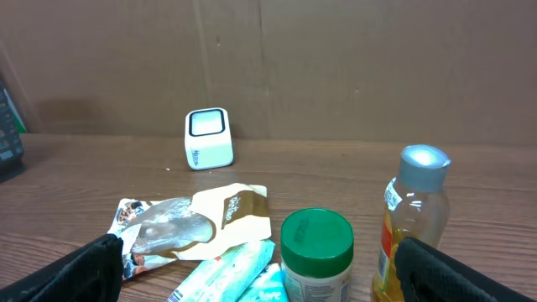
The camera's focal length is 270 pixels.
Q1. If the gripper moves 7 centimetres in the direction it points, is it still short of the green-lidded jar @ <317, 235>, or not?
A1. yep

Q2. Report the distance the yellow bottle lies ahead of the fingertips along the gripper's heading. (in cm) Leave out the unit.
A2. 9.4

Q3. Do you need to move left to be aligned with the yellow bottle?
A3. nope

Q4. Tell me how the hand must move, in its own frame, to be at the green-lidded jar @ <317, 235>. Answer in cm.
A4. 4.5 right, 9.7 down, 11.6 forward

